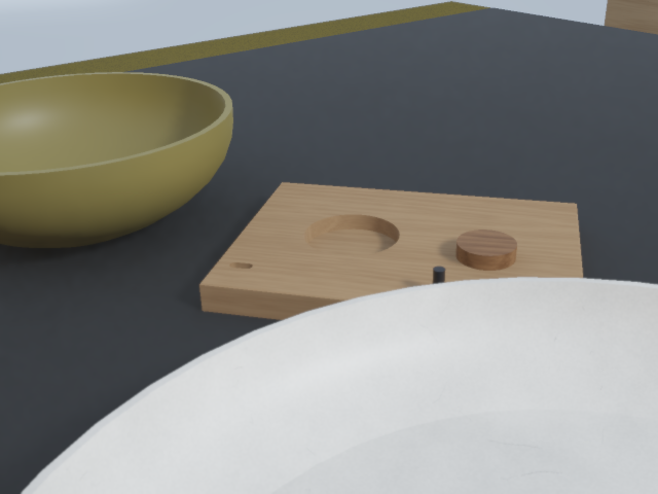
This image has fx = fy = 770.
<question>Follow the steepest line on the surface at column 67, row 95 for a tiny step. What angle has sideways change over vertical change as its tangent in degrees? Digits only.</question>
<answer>9</answer>
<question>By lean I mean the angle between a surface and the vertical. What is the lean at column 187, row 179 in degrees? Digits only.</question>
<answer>22</answer>
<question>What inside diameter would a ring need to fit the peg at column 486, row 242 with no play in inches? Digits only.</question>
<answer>1</answer>
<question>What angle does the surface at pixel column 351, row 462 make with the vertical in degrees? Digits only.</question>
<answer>90</answer>
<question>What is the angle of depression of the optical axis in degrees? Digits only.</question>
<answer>27</answer>
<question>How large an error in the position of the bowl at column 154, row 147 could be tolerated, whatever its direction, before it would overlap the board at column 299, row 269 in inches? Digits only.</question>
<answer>1</answer>
